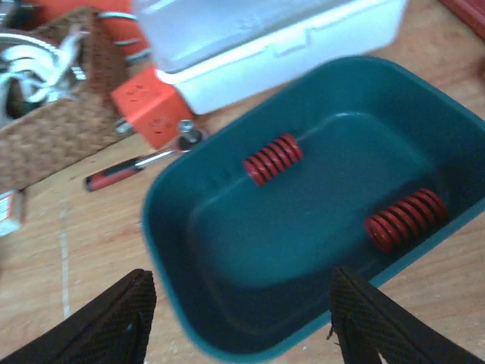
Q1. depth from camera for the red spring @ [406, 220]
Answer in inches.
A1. About 8.5 inches.

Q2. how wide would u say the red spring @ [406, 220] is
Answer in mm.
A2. 28 millimetres, roughly.

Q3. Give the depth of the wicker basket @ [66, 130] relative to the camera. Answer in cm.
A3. I'd estimate 32.0 centimetres.

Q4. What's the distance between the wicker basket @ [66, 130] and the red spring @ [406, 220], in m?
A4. That's roughly 0.341 metres.

